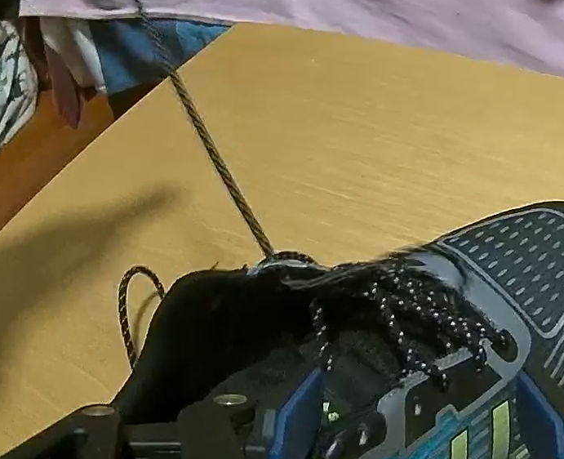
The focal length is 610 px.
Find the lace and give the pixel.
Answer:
(208, 149)

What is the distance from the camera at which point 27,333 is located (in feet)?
1.114

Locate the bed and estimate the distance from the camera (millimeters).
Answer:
(510, 10), 467 millimeters

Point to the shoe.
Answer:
(428, 377)

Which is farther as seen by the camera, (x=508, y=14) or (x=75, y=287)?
(x=508, y=14)

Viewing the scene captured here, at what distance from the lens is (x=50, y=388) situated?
0.309 meters

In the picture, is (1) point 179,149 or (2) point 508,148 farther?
(1) point 179,149

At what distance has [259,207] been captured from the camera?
0.374 metres

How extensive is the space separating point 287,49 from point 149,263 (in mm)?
243

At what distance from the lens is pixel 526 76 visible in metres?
0.424

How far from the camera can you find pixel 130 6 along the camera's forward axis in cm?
68.0

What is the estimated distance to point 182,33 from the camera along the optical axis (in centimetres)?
66.8

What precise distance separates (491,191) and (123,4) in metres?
0.522

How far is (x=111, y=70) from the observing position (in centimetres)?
74.2

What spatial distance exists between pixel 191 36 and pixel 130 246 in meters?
0.368

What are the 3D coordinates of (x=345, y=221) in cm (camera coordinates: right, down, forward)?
(3.7, -0.5, 35.1)

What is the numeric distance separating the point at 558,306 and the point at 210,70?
381 millimetres

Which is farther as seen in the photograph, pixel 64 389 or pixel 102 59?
pixel 102 59

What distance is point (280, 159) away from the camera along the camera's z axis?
0.403m

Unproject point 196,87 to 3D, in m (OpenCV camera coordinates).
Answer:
(-0.074, -0.116, 0.492)
